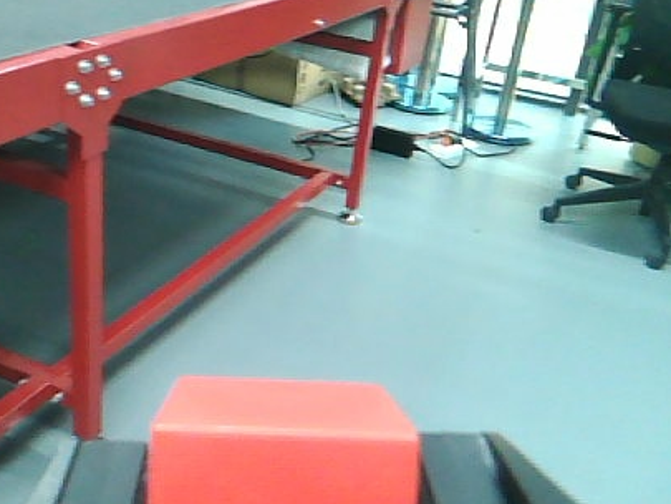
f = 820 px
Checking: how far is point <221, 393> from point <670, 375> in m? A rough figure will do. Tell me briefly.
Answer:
~2.2 m
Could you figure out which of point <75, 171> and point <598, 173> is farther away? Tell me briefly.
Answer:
Point <598, 173> is deeper.
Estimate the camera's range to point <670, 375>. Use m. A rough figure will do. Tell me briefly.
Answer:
The camera is 2.1 m from point <670, 375>.
